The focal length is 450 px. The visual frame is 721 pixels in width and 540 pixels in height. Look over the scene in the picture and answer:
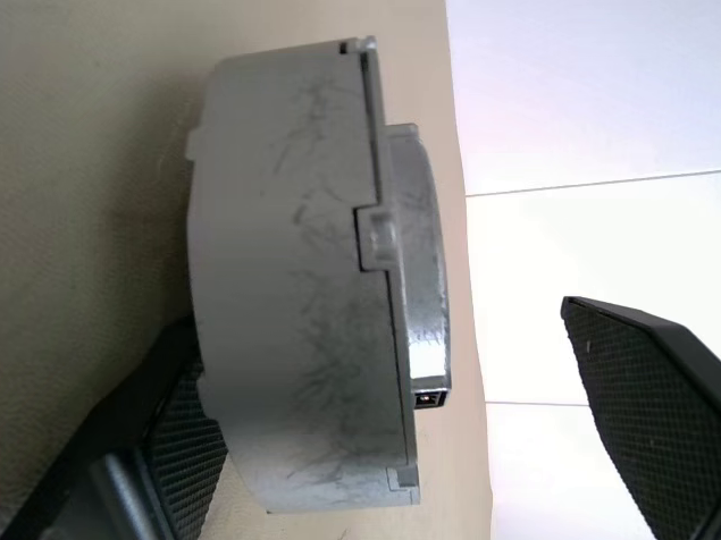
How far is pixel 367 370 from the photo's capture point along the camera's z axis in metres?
0.065

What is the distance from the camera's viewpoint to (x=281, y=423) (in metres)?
0.067

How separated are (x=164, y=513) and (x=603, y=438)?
0.079 m

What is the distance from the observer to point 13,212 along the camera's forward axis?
65 millimetres

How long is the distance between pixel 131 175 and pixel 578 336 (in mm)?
96

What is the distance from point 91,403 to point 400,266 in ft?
0.186

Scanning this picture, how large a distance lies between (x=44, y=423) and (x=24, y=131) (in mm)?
45

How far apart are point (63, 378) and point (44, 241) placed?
0.072 ft

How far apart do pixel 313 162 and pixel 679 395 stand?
0.062 meters

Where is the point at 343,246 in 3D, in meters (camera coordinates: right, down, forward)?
(-0.002, -0.003, 0.062)

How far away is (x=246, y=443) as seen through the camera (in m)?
0.069

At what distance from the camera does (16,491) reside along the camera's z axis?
66 millimetres

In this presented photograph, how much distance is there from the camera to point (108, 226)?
7.7 centimetres

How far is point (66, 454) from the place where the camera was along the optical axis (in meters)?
0.059

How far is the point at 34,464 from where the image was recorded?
67 millimetres

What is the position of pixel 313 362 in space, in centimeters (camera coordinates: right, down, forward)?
(-0.7, 1.3, 6.4)

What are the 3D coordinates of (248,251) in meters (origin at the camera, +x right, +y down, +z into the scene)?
(-0.015, -0.003, 0.061)

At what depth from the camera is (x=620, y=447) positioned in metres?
0.079
